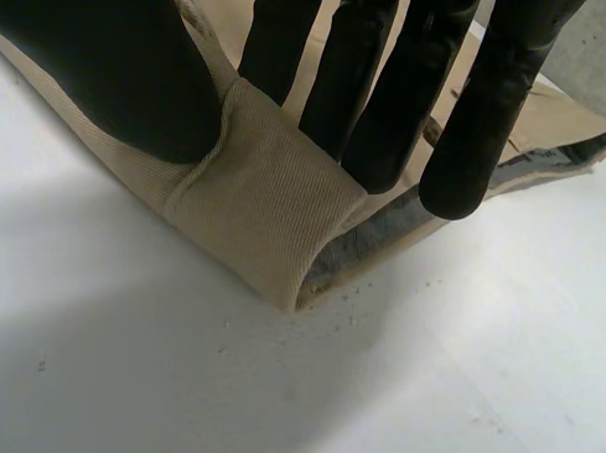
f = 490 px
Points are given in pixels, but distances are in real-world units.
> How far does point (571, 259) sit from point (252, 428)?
240mm
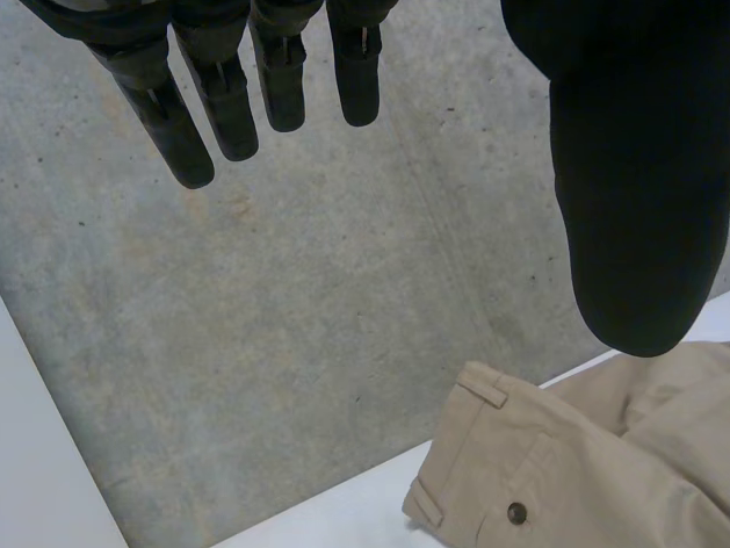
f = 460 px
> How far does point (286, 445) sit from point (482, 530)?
323mm
